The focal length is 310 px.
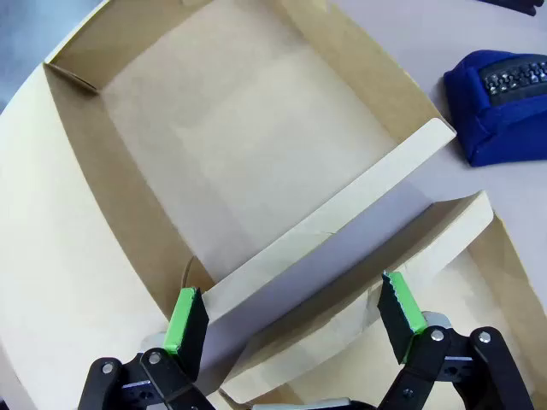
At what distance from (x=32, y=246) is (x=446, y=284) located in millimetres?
318

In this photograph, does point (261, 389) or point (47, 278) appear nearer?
point (261, 389)

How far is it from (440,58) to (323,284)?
0.23m

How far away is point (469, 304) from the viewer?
0.22m

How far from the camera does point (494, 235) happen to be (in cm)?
16.3

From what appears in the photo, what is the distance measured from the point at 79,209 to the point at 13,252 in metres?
0.08

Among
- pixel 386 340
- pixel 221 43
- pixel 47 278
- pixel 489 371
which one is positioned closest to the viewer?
pixel 489 371

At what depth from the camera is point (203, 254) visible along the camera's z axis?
0.812ft

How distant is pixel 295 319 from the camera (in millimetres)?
196

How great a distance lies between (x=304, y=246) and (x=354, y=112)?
0.14 meters

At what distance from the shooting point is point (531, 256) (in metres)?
0.21

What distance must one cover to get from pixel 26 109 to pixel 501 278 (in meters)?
0.39

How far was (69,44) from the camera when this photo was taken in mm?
189

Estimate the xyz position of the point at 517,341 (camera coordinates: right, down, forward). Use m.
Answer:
(0.221, 0.119, 0.199)

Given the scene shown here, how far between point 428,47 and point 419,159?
16.6 centimetres

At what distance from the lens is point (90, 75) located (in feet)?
0.79

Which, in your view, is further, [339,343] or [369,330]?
[369,330]

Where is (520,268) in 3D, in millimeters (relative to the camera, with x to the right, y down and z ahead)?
(153, 37, 146)

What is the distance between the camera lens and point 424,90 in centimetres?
23.3

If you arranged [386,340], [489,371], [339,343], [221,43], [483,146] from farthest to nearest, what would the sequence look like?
[221,43] → [386,340] → [483,146] → [339,343] → [489,371]

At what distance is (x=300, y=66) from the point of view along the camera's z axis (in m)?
0.25

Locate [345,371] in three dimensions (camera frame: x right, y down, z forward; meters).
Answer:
(0.059, 0.133, 0.227)

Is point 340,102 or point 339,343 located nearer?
point 339,343
